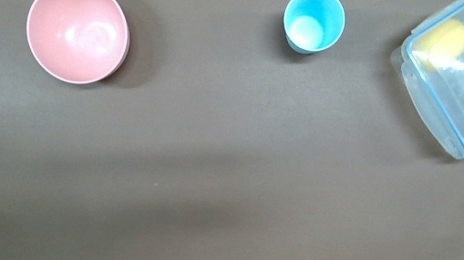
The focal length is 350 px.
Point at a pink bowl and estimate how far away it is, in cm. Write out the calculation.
Location: (77, 31)
Opposite edges: (32, 54), (121, 9)
Span in the image = sqrt((121 - 32)**2 + (54 - 9)**2) = 100 px
Actual span ~ 13.4 cm
Depth = focal length * actual span / span in the image = 350 * 13.4 / 100 = 46.9 cm
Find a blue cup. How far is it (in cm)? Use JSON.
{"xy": [314, 19], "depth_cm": 50.9}
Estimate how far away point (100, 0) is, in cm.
47.9
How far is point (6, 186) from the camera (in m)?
0.545
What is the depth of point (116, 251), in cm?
55.9
